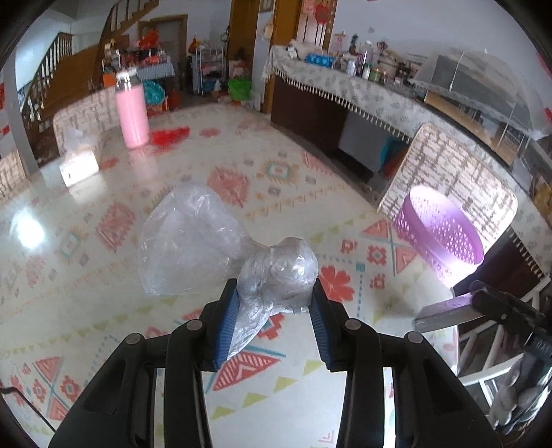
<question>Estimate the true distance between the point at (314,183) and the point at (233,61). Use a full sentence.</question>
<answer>The actual distance between the point at (314,183) and the point at (233,61) is close to 379.3 centimeters.</answer>
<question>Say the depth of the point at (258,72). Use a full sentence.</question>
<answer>The z-distance from the camera to the point at (258,72) is 232.6 centimeters.</answer>
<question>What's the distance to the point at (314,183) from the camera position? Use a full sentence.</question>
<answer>From the lens, the point at (314,183) is about 34.4 centimeters away.</answer>
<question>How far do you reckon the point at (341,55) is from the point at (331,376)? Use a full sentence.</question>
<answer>A straight line from the point at (341,55) to the point at (331,376) would be 168.8 centimeters long.</answer>
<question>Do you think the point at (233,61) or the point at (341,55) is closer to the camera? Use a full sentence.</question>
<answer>In the comparison between the point at (233,61) and the point at (341,55), the closer to the camera is the point at (341,55).</answer>
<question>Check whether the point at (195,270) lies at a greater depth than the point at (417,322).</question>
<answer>No</answer>
